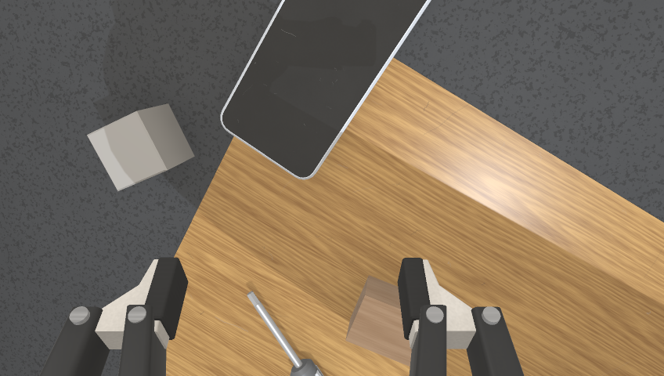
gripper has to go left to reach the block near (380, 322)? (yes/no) No.
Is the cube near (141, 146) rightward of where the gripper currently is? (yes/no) No.
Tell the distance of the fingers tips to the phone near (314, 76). The fingertips are 17.3 cm from the phone near (314, 76).
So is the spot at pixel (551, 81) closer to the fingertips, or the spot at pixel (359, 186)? The spot at pixel (359, 186) sits closer.
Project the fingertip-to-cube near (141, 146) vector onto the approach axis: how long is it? 13.7 cm or so.
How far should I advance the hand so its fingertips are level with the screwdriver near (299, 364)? Approx. 6.3 cm.
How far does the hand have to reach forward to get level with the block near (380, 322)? Around 6.7 cm to go.
